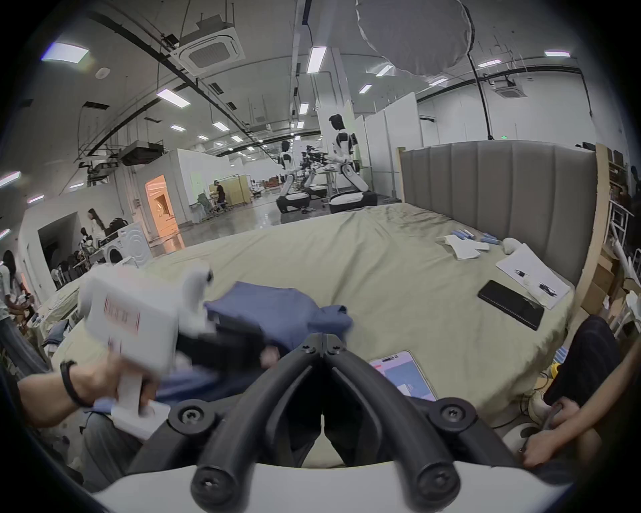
Camera-to-spot at x=202, y=134 range?
Options: 6.20 m | 22.01 m | 11.68 m
6.20 m
Checking: how far is the spot at x=386, y=346 from my camera right now?
Options: 0.08 m | 0.29 m | 0.15 m
0.29 m
Please report the distance between the lens and the spot at x=364, y=335.
Options: 0.17 m | 0.05 m | 0.33 m | 0.09 m
0.33 m
Find the depth of the spot at x=212, y=167.
Options: 6.87 m | 3.86 m
6.87 m
Work out which of the spot at x=450, y=179 and the spot at x=271, y=146 is closer to the camera.
Options: the spot at x=271, y=146 | the spot at x=450, y=179
the spot at x=450, y=179
How much distance separates the camera from the spot at x=354, y=169?
Options: 1.41 m | 2.59 m
2.59 m
Can you estimate how far the spot at x=271, y=146 is from the spot at x=386, y=346?
Options: 8.81 m | 14.56 m
8.81 m
